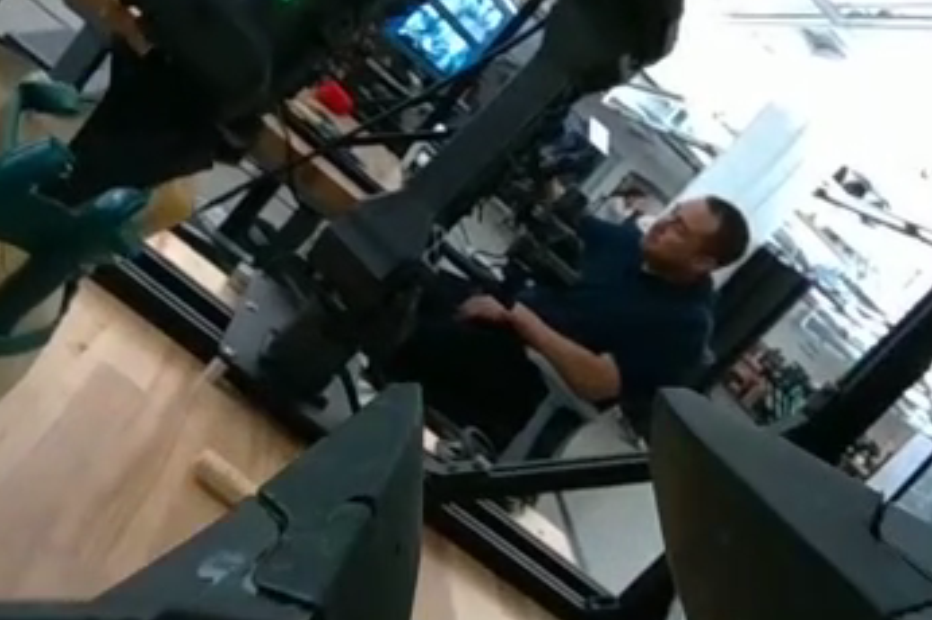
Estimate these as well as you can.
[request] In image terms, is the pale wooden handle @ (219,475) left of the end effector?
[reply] yep
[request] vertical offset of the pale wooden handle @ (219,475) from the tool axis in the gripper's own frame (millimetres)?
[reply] Go 230 millimetres down.
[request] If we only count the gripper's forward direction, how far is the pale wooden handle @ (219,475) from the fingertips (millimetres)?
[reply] Roughly 351 millimetres ahead of the tips.
